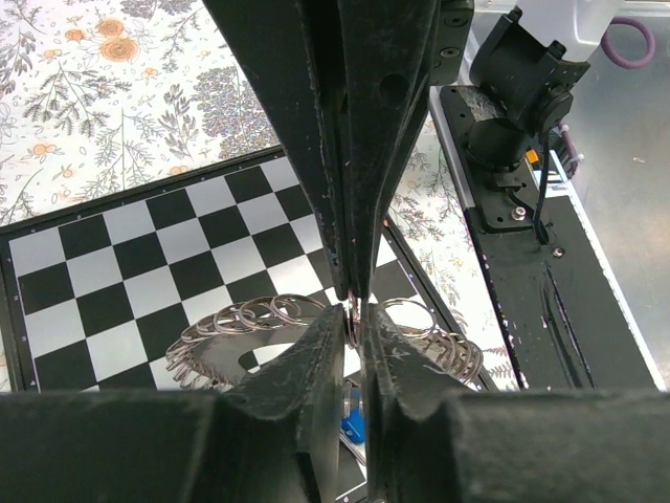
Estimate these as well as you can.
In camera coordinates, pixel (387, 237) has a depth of 404 millimeters.
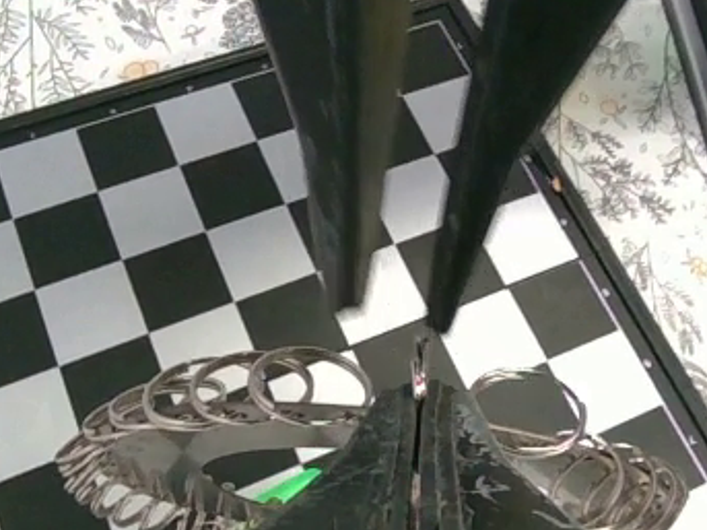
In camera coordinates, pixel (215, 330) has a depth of 361 millimeters.
